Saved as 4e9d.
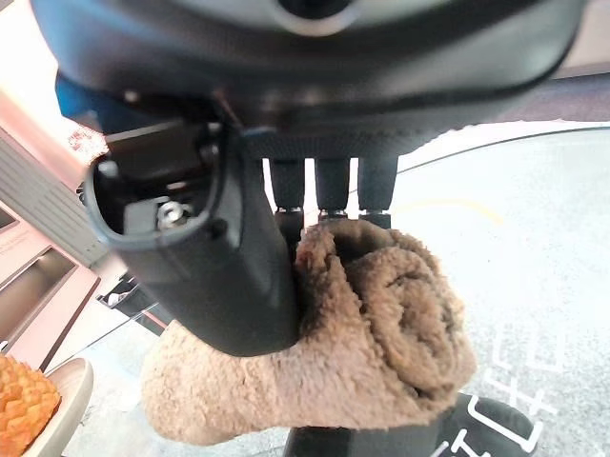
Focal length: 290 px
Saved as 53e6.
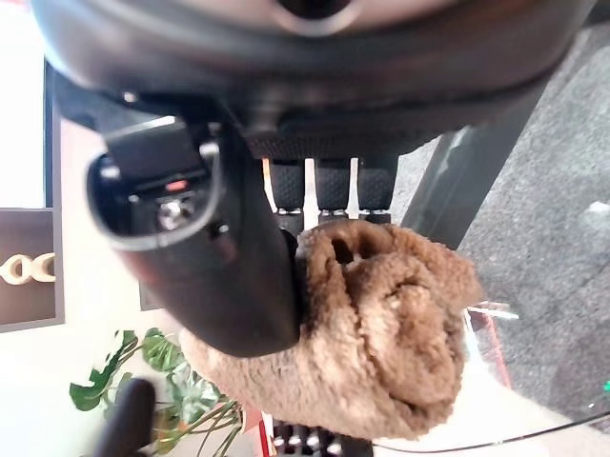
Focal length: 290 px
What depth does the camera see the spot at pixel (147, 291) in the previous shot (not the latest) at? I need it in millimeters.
65
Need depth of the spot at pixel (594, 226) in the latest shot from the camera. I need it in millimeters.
450
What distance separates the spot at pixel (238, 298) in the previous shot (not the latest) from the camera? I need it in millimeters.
71
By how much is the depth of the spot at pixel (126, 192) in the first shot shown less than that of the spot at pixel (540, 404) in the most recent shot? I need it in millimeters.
469
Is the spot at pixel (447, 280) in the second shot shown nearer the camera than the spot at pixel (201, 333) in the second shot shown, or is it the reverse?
spot at pixel (201, 333) in the second shot shown
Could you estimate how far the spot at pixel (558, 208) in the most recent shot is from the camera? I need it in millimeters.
496
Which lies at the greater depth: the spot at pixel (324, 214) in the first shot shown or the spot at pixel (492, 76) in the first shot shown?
spot at pixel (324, 214) in the first shot shown
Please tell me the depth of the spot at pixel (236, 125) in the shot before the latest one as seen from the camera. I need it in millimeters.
63
